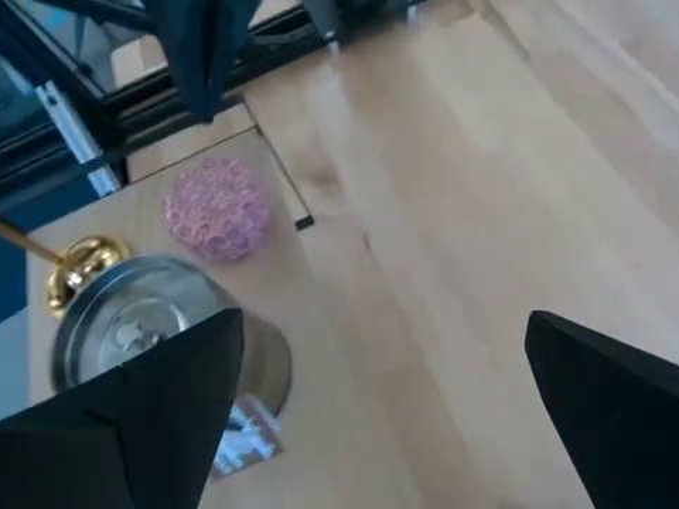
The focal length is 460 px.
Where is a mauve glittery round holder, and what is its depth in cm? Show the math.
Position in the image: (215, 200)
Edges: (175, 238), (260, 185)
Apparent size = √((260 − 175)² + (238 − 185)²) = 100 px
Physical size ≈ 6.0 cm
Distance from the camera = focal length × physical size / apparent size = 460 × 6.0 / 100 = 27.6 cm
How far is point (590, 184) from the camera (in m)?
0.42
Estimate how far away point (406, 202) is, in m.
0.46
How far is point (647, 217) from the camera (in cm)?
39.9
